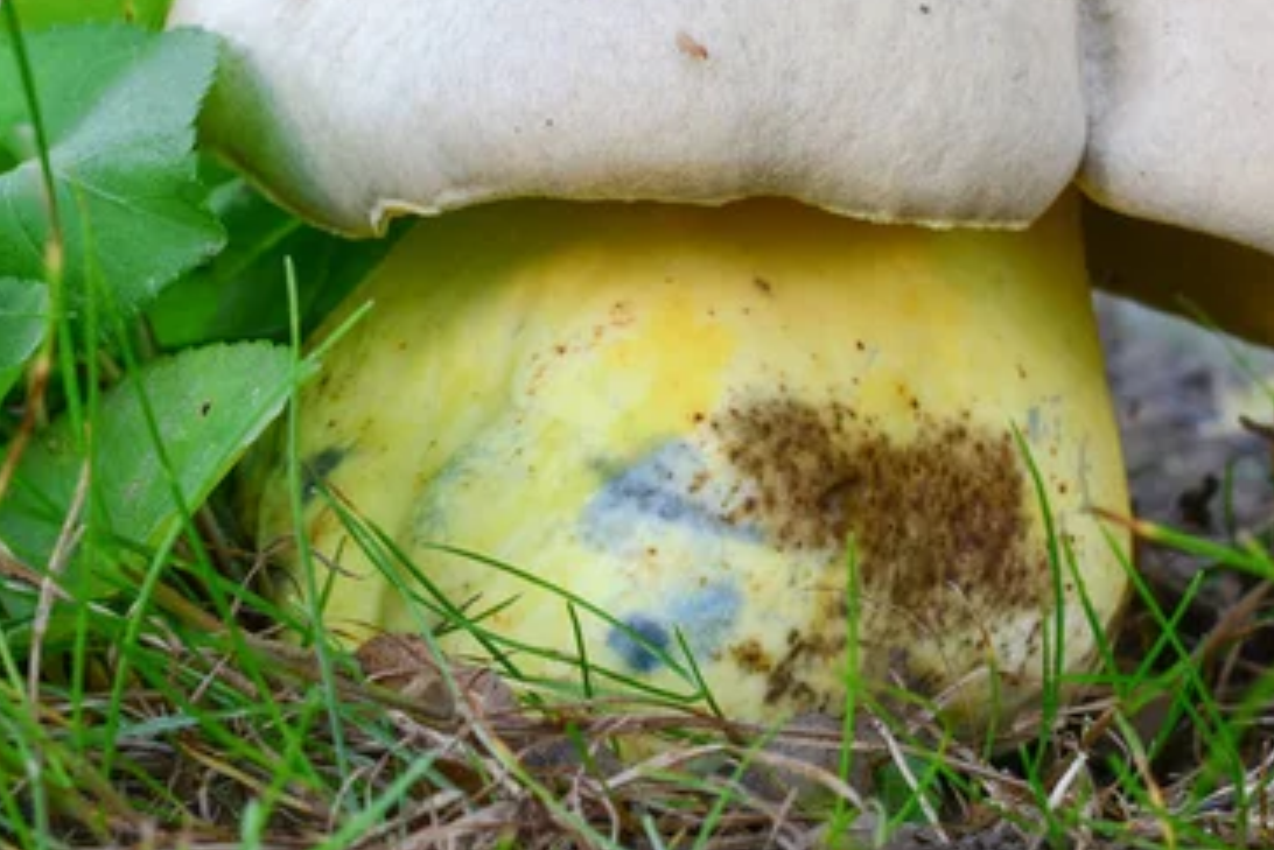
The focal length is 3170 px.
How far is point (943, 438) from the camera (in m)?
0.308
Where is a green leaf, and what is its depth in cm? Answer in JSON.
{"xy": [89, 162], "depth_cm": 29.7}
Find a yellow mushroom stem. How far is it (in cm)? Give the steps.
Position in the image: (722, 449)
Edge pixels: (260, 470), (1121, 470)
Span in the image = 1121 − 260 = 861 px
Real span ≈ 8.2 cm
Distance from the camera = focal length × real span / span in the image = 3170 × 8.2 / 861 = 30.2 cm
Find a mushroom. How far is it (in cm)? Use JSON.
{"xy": [855, 155], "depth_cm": 27.9}
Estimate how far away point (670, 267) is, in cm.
30.5
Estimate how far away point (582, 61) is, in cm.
27.6
